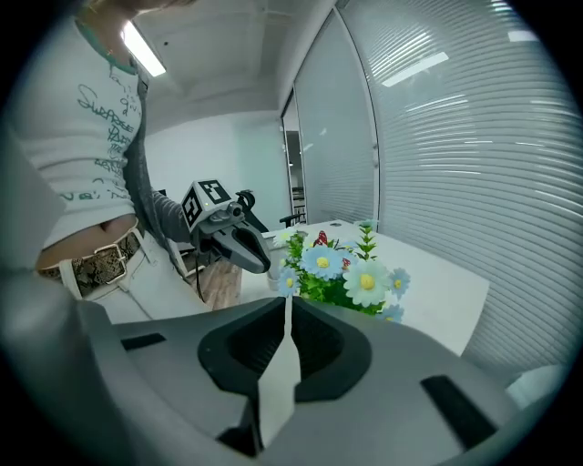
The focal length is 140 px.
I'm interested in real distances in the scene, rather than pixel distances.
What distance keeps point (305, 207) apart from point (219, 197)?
5.350ft

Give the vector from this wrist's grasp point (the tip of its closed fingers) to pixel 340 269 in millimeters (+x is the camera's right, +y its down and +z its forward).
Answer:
(49, -20, 6)

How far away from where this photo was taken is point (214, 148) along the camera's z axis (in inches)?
82.30

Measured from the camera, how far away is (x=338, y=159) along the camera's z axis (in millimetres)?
921

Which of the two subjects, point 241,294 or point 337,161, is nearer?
point 241,294

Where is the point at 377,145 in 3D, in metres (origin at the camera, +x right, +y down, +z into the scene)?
(0.431, -0.430, 0.559)

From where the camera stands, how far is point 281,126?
7.306 feet

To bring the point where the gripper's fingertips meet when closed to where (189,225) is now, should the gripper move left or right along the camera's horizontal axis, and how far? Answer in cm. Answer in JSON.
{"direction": "left", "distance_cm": 17.5}

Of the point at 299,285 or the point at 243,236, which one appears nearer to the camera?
the point at 299,285

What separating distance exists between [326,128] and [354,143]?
15.26 inches

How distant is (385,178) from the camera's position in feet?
1.940

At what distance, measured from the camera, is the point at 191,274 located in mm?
1784

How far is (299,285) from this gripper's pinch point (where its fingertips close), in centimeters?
4.8

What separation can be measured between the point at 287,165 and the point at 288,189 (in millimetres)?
468

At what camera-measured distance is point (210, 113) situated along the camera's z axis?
1.870 metres

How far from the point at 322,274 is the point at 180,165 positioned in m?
3.098

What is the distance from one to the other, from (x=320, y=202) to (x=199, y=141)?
97.49 inches

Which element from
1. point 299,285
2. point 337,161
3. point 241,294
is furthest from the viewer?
point 337,161

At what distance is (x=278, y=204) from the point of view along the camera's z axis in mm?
2621

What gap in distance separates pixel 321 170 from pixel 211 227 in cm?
121.6

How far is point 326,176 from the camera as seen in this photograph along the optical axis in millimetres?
1138

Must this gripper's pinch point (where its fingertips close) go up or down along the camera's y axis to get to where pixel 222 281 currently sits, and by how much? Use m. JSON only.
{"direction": "down", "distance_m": 0.618}

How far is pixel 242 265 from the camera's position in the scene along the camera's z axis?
0.213 meters

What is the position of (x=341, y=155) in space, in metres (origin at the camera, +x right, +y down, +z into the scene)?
(0.353, -0.539, 0.878)

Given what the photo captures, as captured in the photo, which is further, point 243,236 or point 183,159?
point 183,159

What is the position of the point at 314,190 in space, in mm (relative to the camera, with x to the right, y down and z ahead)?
(251, -434, 1443)

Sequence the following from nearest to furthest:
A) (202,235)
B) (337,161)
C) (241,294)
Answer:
(202,235)
(241,294)
(337,161)
